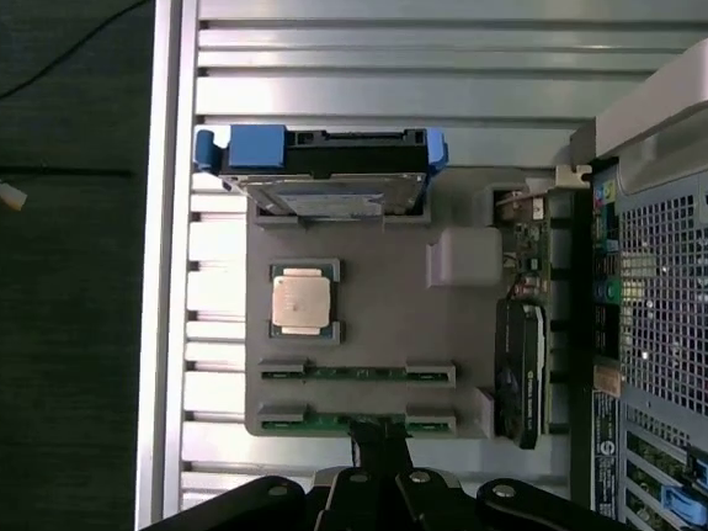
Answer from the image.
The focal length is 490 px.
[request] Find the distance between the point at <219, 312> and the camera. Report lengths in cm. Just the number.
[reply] 39.1
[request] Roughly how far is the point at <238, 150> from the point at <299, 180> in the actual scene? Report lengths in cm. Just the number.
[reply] 3.2
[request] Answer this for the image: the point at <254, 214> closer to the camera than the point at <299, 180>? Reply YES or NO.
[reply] NO.
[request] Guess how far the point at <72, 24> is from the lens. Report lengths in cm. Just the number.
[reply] 131.3
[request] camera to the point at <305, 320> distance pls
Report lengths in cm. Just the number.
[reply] 36.3
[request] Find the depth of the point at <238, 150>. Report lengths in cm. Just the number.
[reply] 22.9
